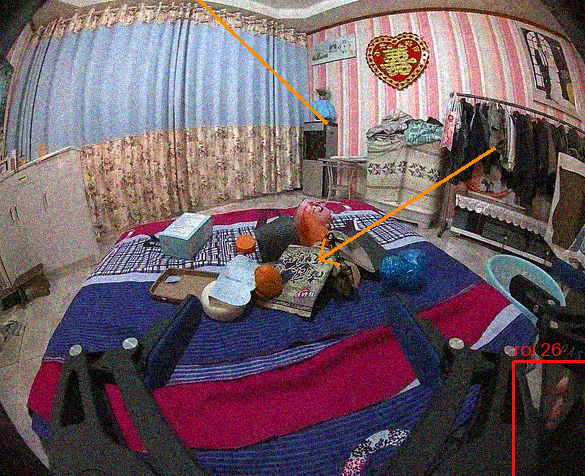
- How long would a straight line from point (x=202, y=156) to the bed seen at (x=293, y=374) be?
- 250.6 centimetres
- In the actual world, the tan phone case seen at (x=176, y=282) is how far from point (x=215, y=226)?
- 21.1 centimetres
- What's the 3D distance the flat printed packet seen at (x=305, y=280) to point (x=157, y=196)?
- 228.9 centimetres
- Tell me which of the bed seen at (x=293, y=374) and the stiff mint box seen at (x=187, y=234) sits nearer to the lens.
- The bed
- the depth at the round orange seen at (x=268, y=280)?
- 29.3 centimetres
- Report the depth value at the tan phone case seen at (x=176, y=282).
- 32.9 centimetres
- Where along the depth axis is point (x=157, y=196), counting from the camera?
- 203.1 centimetres
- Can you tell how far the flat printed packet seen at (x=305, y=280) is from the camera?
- 29.6 centimetres
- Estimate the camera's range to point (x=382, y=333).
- 22.7 centimetres
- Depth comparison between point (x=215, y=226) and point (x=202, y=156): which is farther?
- Point (x=202, y=156)
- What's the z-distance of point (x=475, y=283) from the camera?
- 29.3 centimetres
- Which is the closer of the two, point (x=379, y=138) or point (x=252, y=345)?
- Point (x=252, y=345)
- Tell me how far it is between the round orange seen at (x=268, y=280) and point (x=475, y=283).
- 35.5 centimetres
